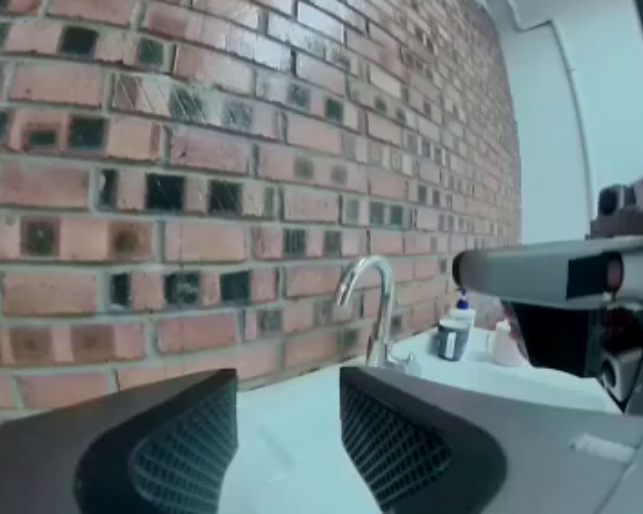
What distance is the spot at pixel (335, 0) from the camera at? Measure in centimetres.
The estimated depth of the spot at pixel (335, 0) from the camera is 43.8 centimetres.
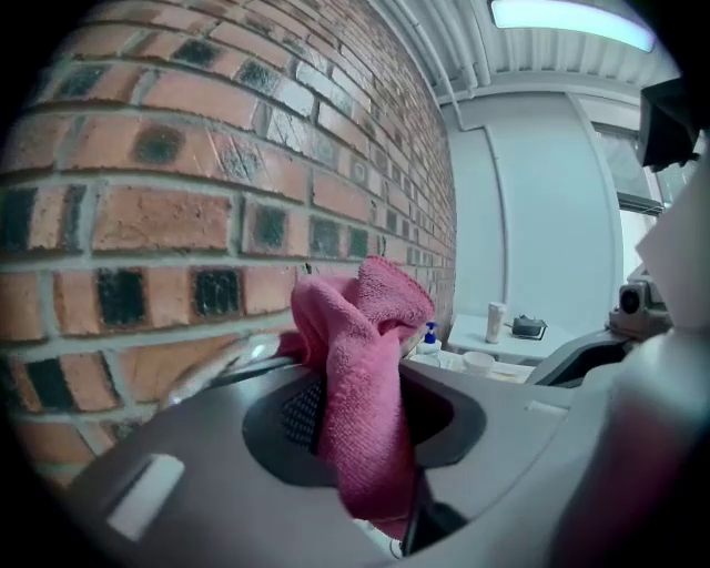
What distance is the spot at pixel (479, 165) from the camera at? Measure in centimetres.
The estimated depth of the spot at pixel (479, 165) from the camera is 98.8 centimetres.
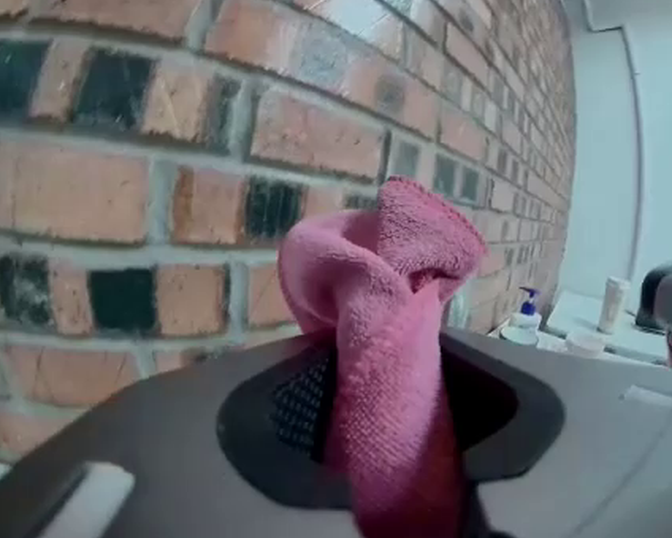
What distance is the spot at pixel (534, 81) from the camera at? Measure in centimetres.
The estimated depth of the spot at pixel (534, 81) from the camera is 34.3 centimetres.
